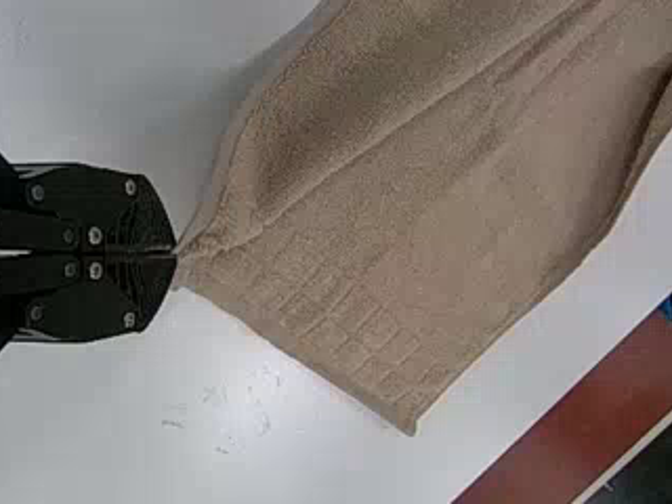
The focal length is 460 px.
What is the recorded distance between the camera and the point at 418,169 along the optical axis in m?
0.307

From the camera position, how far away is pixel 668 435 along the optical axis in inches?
99.54

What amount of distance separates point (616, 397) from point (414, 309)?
2.277 metres

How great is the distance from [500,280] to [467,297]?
32 millimetres

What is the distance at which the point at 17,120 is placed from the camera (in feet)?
0.744

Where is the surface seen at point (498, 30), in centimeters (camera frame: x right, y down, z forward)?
(9.7, -13.3, 27.2)

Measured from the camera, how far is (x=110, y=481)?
31.7 cm

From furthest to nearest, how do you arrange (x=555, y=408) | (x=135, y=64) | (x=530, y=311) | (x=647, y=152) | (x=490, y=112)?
(x=555, y=408) → (x=530, y=311) → (x=647, y=152) → (x=490, y=112) → (x=135, y=64)

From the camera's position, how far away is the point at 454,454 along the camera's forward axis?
0.447 metres

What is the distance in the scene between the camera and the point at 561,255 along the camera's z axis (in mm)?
381

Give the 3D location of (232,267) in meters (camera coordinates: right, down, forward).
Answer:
(-0.066, 0.010, 0.290)

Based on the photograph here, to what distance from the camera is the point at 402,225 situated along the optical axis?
1.048 ft

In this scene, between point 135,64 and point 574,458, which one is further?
point 574,458

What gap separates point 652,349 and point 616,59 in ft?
7.257

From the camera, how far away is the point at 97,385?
0.286m

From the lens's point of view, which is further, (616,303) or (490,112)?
(616,303)

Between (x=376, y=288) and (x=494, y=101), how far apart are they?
0.150m

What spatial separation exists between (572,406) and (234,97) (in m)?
2.228

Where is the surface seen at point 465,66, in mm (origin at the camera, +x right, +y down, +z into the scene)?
(77, -111, 272)

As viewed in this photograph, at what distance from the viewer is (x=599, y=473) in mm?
2423

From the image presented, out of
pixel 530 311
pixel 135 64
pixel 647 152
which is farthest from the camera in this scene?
pixel 530 311

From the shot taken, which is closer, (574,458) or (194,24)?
(194,24)

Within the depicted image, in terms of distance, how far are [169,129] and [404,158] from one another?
14.7 centimetres
